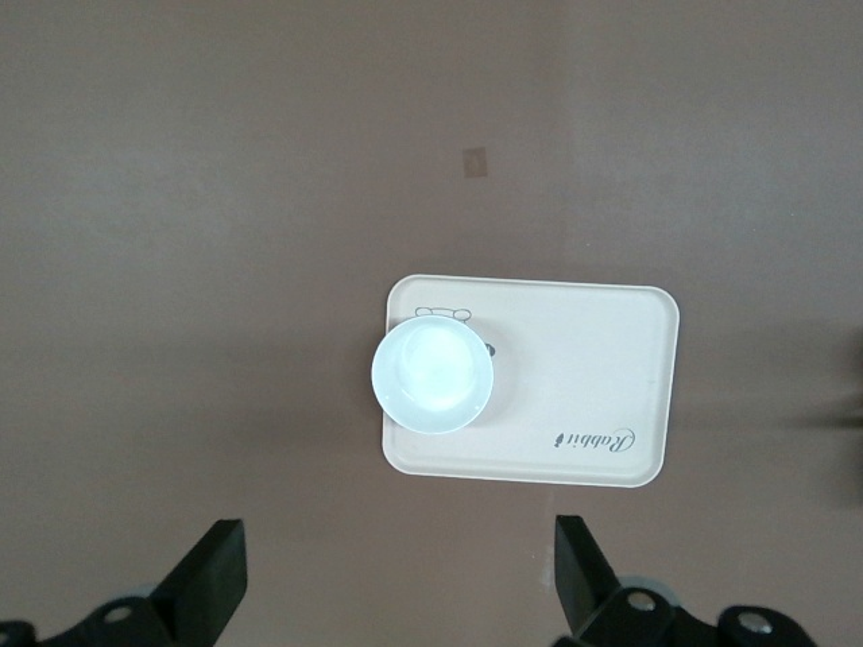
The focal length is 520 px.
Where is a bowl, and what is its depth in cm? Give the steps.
Pixel: (433, 374)
Endpoints: (372, 374), (492, 374)
Size in pixels = 492 − 372 = 120 px
Actual size ≈ 12.0 cm
Distance = focal length × actual size / size in pixels = 520 × 12.0 / 120 = 52.0 cm
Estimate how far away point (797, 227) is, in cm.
53.3
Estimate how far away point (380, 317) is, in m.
0.561
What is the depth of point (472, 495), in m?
0.584
